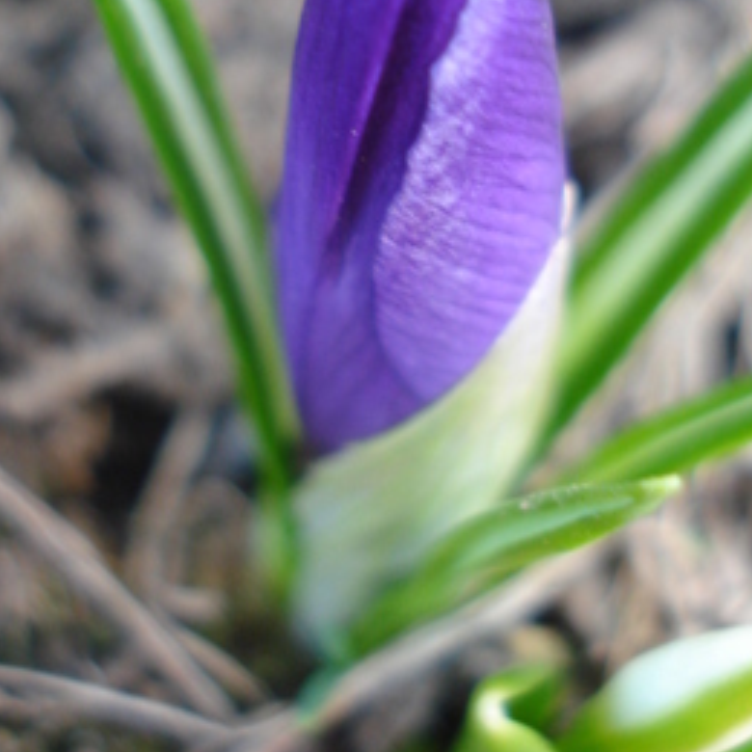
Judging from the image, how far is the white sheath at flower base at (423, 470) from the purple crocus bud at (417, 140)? ~27mm.
